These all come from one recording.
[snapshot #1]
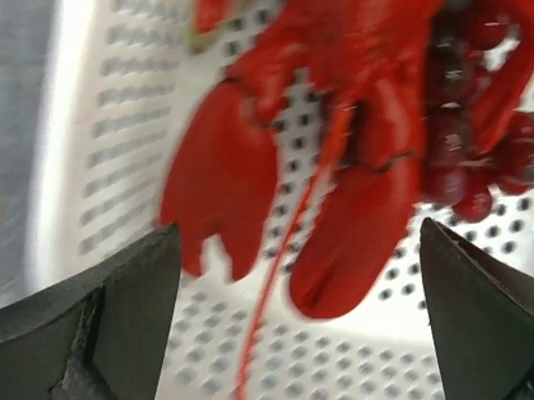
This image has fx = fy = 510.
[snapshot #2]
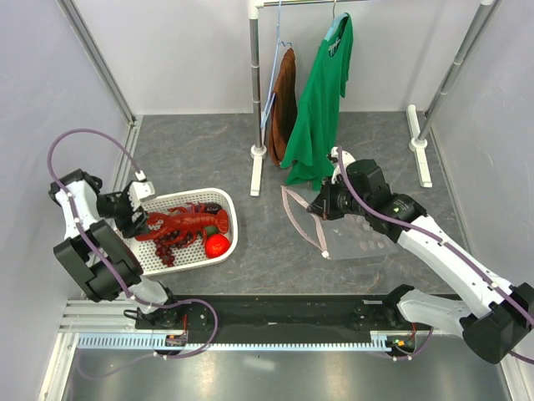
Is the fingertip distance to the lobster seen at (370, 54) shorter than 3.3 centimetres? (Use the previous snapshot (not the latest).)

nope

